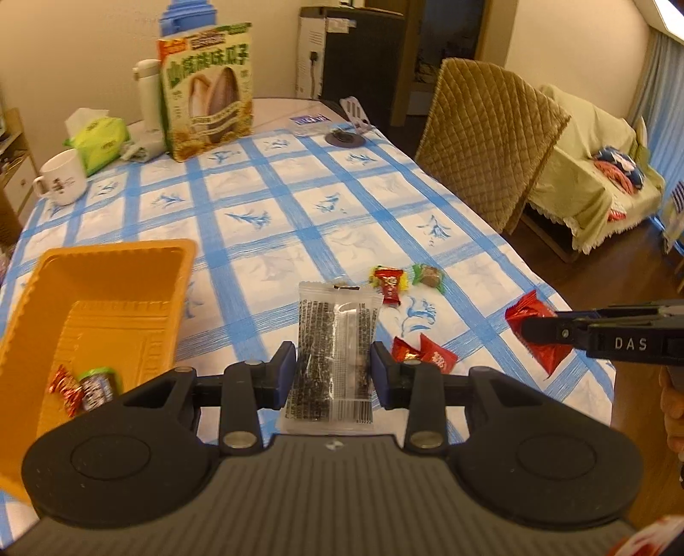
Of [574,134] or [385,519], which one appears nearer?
[385,519]

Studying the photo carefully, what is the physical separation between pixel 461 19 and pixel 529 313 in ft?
15.079

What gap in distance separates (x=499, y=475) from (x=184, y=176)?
0.576m

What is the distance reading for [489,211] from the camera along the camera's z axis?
2.830ft

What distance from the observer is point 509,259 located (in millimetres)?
415

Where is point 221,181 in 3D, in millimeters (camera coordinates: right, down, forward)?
(-184, -145, 488)

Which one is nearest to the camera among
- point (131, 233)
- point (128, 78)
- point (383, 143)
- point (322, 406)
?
point (322, 406)

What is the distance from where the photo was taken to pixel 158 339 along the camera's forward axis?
0.282 m

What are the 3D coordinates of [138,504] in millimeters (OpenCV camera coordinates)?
(-34, 40, 36)

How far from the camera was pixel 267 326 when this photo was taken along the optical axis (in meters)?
0.310

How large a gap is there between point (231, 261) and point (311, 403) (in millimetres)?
265

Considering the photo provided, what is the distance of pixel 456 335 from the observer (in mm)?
320

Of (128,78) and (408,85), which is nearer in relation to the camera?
(128,78)

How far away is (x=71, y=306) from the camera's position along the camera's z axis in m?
0.286

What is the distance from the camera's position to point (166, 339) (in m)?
0.216

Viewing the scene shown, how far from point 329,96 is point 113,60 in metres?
0.853

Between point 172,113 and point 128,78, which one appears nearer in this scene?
point 172,113

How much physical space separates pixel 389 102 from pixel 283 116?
21.39 inches

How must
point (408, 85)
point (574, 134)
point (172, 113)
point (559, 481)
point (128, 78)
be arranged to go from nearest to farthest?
point (559, 481), point (172, 113), point (128, 78), point (574, 134), point (408, 85)

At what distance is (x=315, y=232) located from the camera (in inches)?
16.44

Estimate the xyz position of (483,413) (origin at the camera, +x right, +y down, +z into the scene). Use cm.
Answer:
(3.9, 3.7, 7.0)

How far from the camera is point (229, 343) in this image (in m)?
0.291
